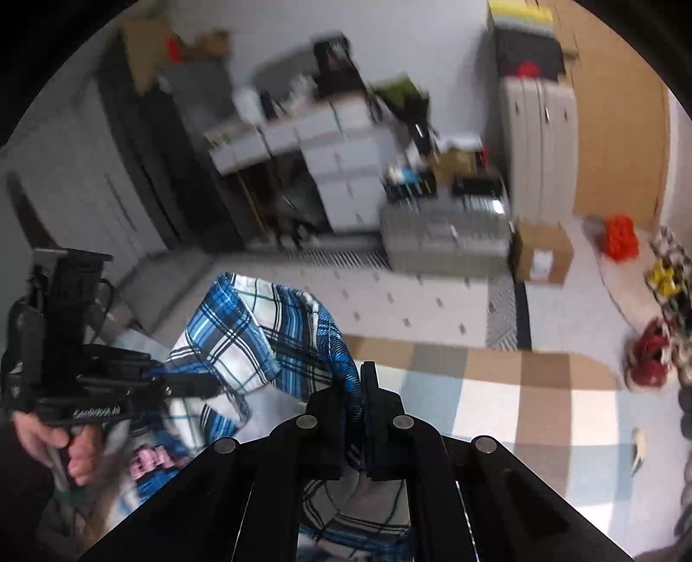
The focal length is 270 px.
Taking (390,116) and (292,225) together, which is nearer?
(390,116)

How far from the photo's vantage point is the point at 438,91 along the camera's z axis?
1.062 meters

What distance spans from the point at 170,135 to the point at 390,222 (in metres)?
1.579

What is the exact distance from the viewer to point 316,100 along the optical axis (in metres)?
0.951

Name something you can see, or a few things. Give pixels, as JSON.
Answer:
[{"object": "grey storage box", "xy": [446, 242]}, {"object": "white patterned floor mat", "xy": [389, 298]}, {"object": "cardboard box", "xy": [543, 253]}, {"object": "checked cover", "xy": [498, 411]}, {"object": "plaid garment", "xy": [242, 337]}]

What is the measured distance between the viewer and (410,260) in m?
0.988

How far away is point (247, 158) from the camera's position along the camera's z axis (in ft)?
3.755

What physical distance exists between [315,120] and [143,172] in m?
1.821

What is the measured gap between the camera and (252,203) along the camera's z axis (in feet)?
4.920

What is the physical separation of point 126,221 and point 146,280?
0.904m

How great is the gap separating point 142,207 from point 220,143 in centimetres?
156.2

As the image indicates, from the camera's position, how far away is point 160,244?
2231 millimetres

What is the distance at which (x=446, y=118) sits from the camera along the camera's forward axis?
3.790 feet

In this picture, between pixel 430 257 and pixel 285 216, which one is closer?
pixel 430 257

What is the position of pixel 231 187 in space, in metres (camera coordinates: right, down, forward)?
(-0.723, -0.684, 1.436)

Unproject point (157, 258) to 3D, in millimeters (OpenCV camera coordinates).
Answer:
(-2007, -416, 2252)

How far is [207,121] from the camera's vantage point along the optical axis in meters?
1.207

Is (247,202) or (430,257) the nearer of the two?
(430,257)
